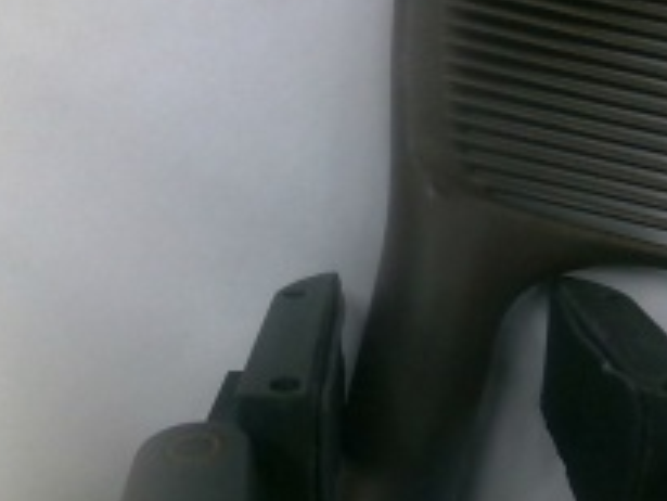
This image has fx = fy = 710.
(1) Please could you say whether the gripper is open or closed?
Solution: It is open.
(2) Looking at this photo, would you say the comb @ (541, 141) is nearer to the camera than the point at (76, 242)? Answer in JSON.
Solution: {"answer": true}
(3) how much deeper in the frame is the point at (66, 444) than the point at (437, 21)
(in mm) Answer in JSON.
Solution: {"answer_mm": 20}
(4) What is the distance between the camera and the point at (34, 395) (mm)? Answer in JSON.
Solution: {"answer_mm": 123}
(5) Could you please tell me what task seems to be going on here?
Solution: The gripper seems to be picking up or putting down a dark comb by its handle.
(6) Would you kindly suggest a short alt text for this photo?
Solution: Dark comb between two gripper fingers
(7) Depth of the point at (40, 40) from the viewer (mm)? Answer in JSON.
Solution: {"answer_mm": 122}
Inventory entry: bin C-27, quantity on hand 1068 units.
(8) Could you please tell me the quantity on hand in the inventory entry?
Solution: The quantity on hand is 1068 units.
